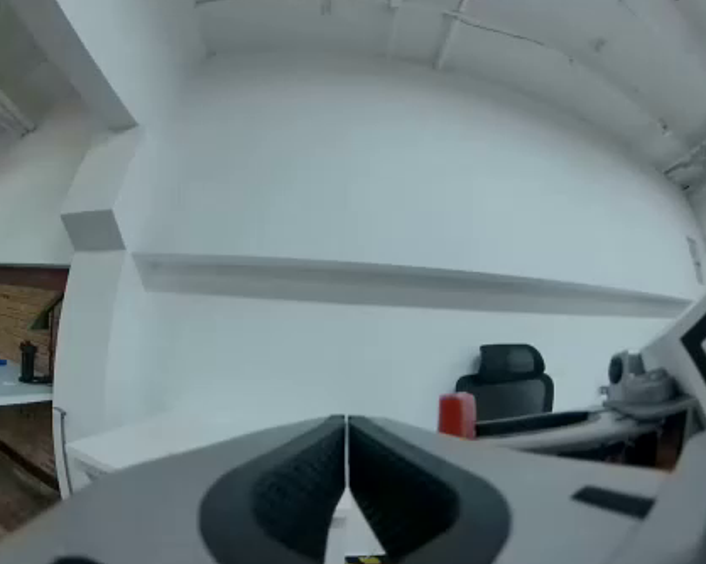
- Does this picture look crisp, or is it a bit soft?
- It looks rather soft, with little fine detail and blurry edges in places.
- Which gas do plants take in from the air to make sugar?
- Carbon dioxide
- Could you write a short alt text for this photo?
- A wide-angle view past dark gripper fingers toward a tall white wall, with a black office chair and a robot arm at right.
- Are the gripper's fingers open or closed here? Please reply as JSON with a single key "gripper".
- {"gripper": "closed"}
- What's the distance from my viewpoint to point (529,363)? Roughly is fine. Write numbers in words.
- one hundred six centimetres
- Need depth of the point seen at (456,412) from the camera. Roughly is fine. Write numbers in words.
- seventeen centimetres
